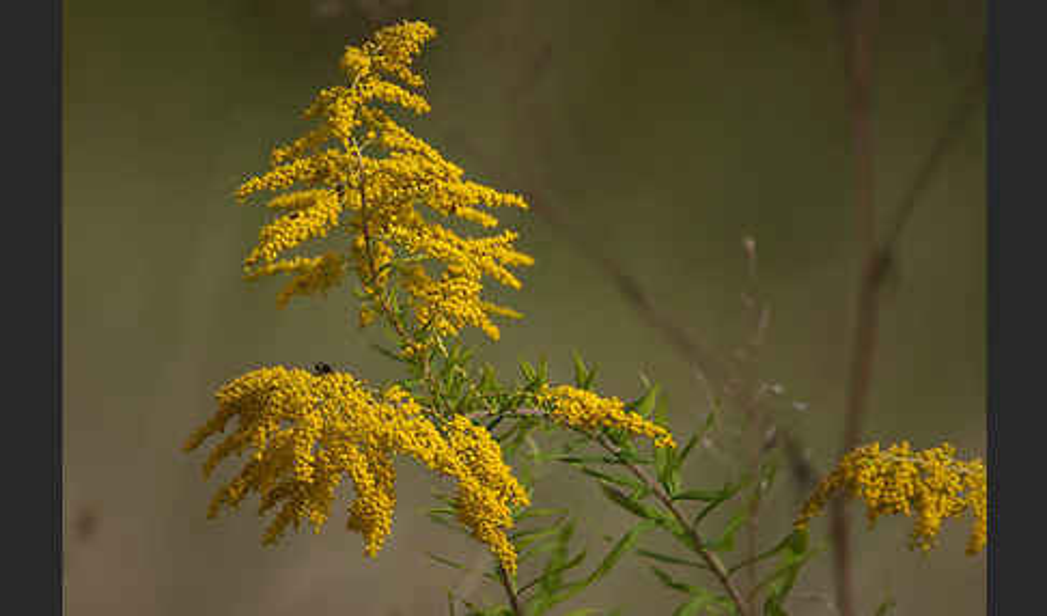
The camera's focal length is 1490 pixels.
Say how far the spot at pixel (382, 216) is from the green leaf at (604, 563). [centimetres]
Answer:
15.4 cm
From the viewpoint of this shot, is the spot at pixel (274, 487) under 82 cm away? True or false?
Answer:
True
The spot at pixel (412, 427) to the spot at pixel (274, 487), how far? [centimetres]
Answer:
5.5 cm
